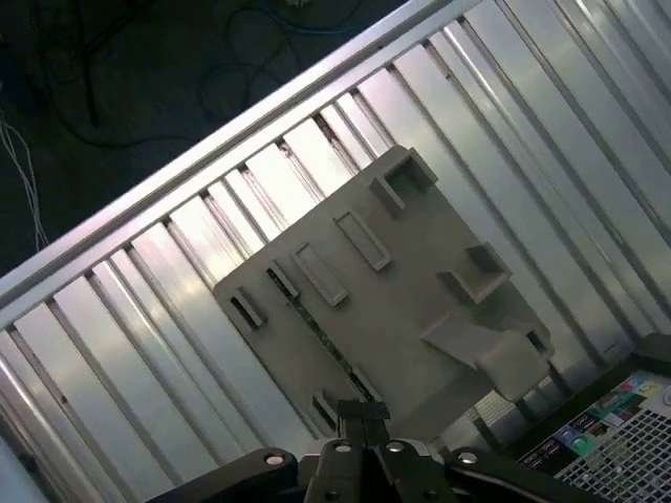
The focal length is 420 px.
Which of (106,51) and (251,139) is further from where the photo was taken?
(106,51)

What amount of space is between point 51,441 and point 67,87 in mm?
1167

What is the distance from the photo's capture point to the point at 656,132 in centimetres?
37.4

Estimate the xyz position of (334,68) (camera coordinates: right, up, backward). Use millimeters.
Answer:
(1, 166, -364)

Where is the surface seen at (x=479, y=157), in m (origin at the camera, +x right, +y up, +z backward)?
(0.130, 0.089, -0.368)

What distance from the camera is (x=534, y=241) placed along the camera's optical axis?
0.367m

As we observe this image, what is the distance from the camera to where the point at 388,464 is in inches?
4.27

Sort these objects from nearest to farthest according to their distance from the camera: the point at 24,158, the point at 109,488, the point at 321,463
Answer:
the point at 321,463 → the point at 109,488 → the point at 24,158

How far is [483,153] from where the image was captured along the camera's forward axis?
0.368 m

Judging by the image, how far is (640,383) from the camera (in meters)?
0.333

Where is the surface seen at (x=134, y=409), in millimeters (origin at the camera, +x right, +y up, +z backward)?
(-169, -129, -350)

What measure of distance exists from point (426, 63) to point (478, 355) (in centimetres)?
26.7

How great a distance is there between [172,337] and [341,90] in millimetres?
260

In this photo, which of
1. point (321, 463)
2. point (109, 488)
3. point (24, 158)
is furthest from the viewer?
point (24, 158)

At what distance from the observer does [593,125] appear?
0.373 meters

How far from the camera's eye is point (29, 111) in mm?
1168

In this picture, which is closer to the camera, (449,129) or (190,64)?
(449,129)

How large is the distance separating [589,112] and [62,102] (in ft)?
4.332

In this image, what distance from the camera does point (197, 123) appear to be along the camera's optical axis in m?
1.182

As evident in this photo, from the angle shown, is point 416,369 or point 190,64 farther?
point 190,64

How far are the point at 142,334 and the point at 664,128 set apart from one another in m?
0.500

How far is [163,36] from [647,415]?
1369 mm

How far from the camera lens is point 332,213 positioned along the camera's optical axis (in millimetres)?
353
